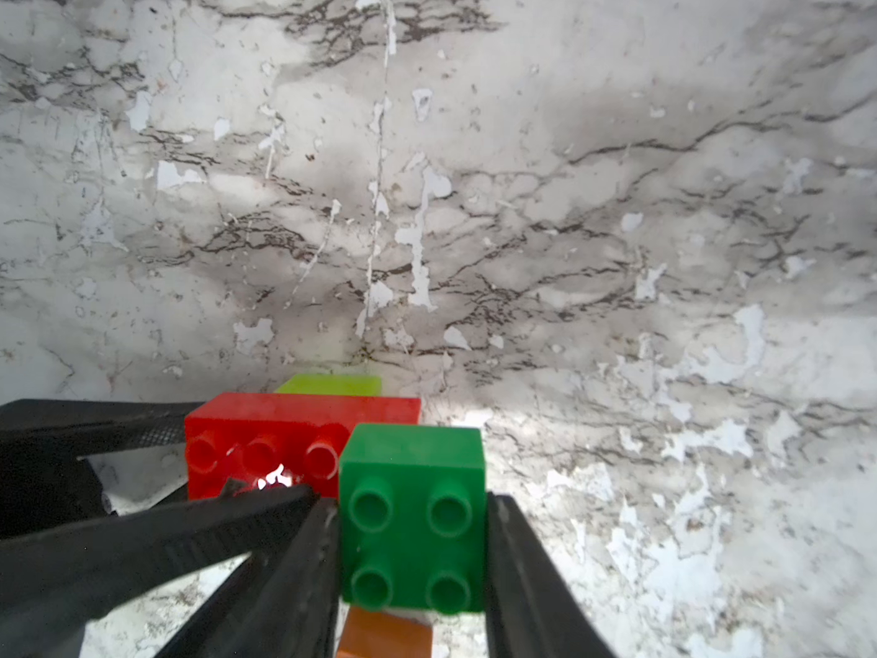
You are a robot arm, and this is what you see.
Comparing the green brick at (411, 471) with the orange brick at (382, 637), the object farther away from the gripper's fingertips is the orange brick.
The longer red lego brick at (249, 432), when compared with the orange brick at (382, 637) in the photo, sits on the left.
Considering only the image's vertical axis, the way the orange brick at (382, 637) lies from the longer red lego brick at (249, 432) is down.
